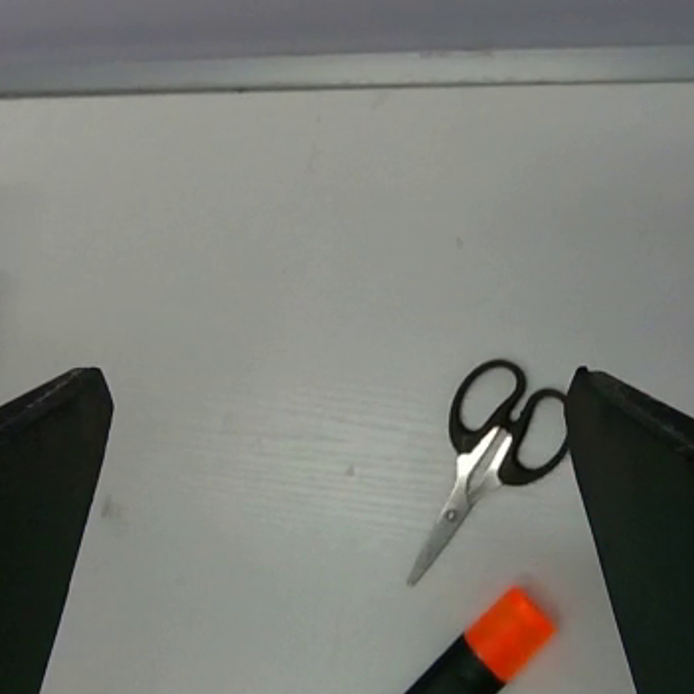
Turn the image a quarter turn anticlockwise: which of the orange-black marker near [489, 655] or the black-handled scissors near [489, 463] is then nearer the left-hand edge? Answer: the black-handled scissors
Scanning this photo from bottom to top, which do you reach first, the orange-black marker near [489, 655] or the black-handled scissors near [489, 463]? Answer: the orange-black marker
